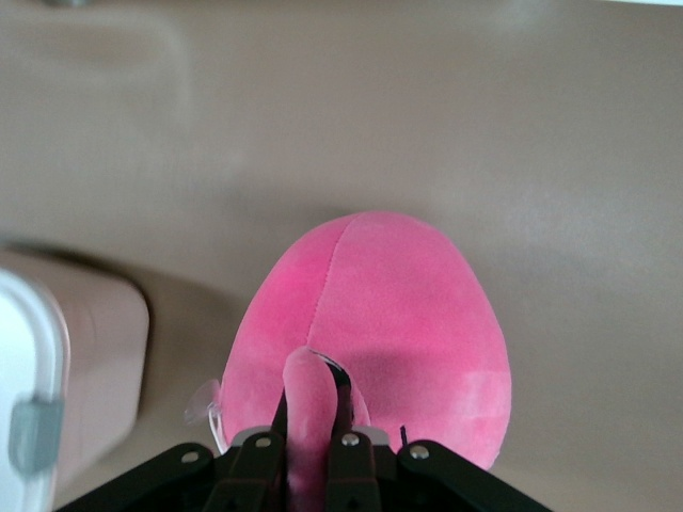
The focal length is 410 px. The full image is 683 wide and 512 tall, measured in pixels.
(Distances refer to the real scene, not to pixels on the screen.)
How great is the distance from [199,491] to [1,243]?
22.67 inches

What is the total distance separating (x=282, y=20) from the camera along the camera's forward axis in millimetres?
406

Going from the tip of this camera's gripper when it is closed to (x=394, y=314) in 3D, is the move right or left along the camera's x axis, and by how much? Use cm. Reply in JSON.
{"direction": "right", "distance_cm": 3.3}

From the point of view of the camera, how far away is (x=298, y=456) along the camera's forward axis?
11.6 centimetres

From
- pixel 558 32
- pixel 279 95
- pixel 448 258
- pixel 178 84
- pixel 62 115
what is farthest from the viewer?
pixel 62 115

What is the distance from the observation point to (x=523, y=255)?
0.368m

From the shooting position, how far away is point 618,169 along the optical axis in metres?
0.344

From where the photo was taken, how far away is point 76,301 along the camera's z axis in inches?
14.54

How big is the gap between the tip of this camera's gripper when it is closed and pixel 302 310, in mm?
42

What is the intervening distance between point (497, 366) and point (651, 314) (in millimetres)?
249

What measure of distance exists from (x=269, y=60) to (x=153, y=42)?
0.461 ft

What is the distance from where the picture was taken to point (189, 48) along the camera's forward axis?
0.434 meters

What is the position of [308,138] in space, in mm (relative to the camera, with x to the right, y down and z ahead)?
(-35, -119, 409)

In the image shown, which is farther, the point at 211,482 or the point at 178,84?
the point at 178,84

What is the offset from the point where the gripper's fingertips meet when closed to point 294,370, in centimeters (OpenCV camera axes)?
(-0.6, -2.2, -2.7)

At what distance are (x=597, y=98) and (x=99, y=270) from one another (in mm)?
541

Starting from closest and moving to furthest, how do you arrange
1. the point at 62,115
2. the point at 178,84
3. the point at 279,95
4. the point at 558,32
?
the point at 558,32, the point at 279,95, the point at 178,84, the point at 62,115

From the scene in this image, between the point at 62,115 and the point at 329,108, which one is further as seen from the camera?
the point at 62,115

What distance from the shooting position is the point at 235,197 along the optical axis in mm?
434

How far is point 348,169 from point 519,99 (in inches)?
6.44

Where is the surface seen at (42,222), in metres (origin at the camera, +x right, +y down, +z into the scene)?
(-0.368, -0.043, 0.498)

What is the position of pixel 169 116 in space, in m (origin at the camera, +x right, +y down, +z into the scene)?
(-0.190, -0.153, 0.446)

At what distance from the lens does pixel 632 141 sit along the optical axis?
1.116 feet

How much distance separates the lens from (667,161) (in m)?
0.335

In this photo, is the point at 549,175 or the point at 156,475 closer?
the point at 156,475

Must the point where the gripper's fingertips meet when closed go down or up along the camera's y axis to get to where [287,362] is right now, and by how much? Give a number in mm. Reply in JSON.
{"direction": "up", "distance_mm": 24}

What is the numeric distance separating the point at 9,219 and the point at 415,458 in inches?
23.79
